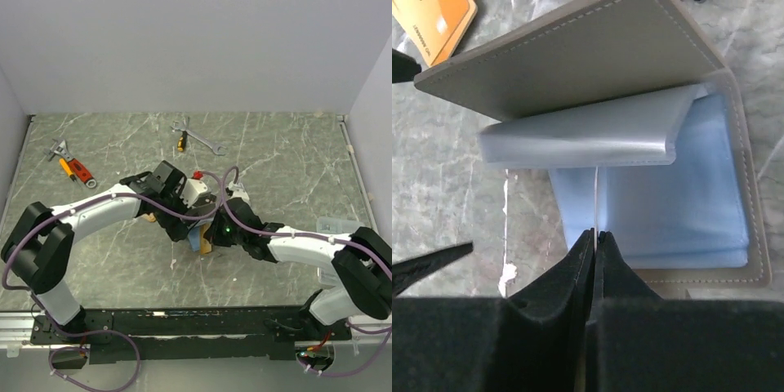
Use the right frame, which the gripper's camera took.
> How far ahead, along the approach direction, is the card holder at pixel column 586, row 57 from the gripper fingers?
Roughly 1.0 inches.
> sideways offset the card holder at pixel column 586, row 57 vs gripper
Probably 0.1 inches left.
